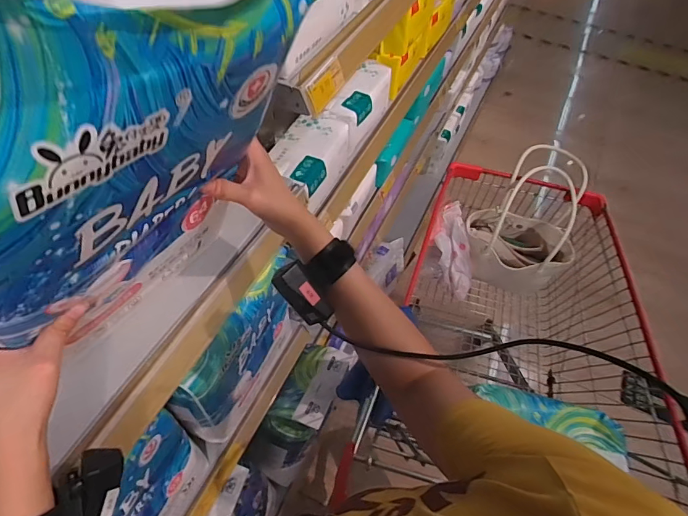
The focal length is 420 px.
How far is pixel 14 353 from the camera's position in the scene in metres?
0.30

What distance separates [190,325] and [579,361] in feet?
2.92

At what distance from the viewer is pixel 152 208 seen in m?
0.30

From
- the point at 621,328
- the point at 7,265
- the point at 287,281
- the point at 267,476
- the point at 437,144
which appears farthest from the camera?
the point at 437,144

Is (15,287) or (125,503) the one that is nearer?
(15,287)

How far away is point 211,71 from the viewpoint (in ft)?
0.75

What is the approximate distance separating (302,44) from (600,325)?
87.2 cm

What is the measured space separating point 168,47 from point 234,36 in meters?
0.04

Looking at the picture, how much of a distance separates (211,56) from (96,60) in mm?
60

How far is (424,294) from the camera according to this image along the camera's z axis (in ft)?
4.04

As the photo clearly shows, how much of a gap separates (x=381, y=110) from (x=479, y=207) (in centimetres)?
39.7

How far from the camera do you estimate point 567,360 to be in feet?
3.37

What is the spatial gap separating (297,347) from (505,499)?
2.648ft

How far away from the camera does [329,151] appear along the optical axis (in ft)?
2.50

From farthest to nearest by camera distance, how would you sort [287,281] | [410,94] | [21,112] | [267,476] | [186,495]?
1. [267,476]
2. [410,94]
3. [186,495]
4. [287,281]
5. [21,112]

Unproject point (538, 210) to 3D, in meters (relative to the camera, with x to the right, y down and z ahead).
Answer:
(0.484, -0.119, 1.050)

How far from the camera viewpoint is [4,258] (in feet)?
0.68

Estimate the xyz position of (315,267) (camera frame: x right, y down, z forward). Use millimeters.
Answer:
(-30, 10, 444)

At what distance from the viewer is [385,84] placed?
896 millimetres

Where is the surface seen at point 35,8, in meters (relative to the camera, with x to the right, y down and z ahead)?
(-0.123, -0.099, 0.168)

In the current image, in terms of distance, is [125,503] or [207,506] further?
[207,506]

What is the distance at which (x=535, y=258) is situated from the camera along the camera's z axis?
112.8 centimetres

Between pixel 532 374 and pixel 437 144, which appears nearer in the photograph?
pixel 532 374
